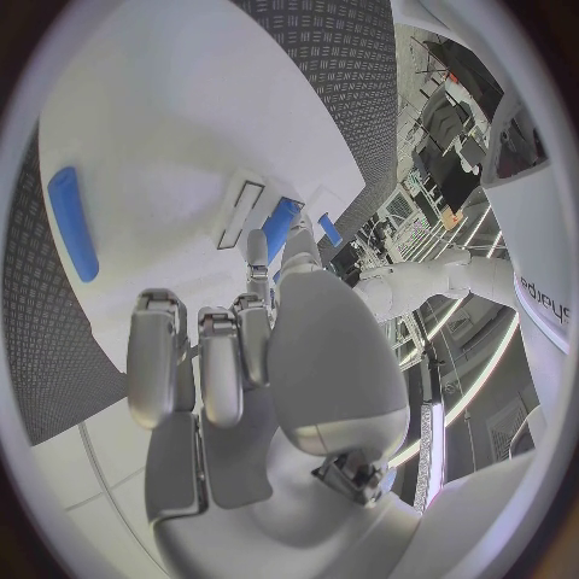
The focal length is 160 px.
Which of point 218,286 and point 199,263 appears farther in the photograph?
point 218,286

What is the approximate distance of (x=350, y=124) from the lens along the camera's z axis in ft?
0.41

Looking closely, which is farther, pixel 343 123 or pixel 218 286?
pixel 218 286

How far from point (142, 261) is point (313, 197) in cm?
18.3

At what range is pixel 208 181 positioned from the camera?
8.8 centimetres

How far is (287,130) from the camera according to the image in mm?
96

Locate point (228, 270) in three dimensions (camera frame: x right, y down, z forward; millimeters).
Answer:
(-64, -15, 178)

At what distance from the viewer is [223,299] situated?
223 mm

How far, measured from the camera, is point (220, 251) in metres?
0.14

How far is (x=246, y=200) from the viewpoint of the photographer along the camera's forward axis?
4.38 inches

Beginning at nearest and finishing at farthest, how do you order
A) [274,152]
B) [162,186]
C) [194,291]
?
[162,186], [274,152], [194,291]

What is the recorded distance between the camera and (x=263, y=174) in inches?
4.50

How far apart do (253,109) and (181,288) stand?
0.14m

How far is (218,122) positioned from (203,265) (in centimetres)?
10.3

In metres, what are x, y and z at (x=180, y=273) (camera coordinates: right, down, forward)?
(-0.093, -0.010, 0.126)

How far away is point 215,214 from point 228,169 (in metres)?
0.03

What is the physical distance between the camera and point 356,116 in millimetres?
118

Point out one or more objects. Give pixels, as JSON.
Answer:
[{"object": "block", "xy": [80, 223]}]
